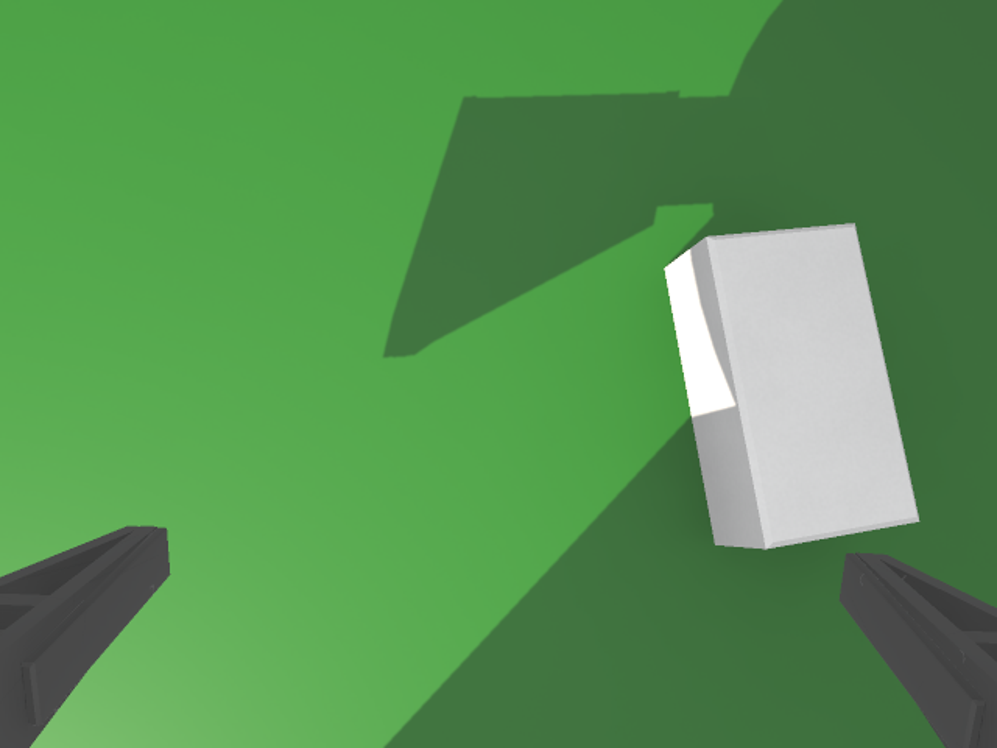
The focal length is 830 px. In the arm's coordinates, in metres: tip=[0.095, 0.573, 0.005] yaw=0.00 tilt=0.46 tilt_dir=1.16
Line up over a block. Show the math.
Block: at (789, 387)
Spot straight below the gripper: (449, 547)
Error right in the image: about 0.057 m
Error up in the image: about 0.031 m
Image right, in the arm's axes = (cos(yaw), sin(yaw)) = (cos(0.00), sin(0.00)) = (1.000, 0.000)
Image up, in the arm's axes = (-sin(yaw), cos(yaw)) = (0.000, 1.000)
Move = error right * image right + error up * image up = 0.057 * (1.000, 0.000) + 0.031 * (0.000, 1.000) = (0.057, 0.031) m
Target = tip + move = (0.095, 0.573) + (0.057, 0.031) = (0.152, 0.604) m
Distance to move = sqrt(0.057^2 + 0.031^2) = 0.065 m
Lined up to begin with (within 0.02 m)? 0.065 >= 0.02, so no
